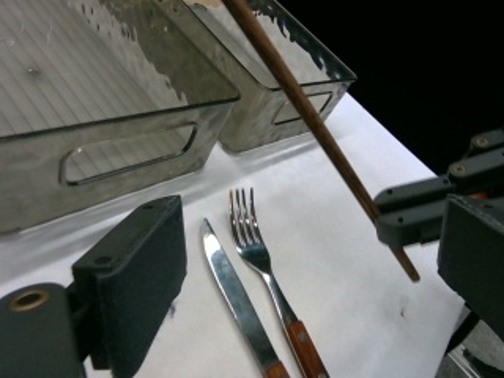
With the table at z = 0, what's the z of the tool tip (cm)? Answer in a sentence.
The drop is 13.1cm.
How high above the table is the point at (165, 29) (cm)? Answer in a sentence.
Its height is 6.7cm.
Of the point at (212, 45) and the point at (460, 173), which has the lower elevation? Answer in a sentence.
The point at (212, 45) is lower.
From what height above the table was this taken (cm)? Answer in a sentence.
The camera is at 20.4cm.
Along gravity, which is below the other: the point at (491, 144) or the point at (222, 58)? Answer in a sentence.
It's the point at (222, 58).
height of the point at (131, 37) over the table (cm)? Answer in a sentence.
It's 3.4cm up.
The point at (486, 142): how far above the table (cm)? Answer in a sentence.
It's 15.4cm up.
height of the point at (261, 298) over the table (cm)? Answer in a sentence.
It's 0.0cm up.
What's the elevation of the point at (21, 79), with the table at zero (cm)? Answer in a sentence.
It's 0.0cm up.
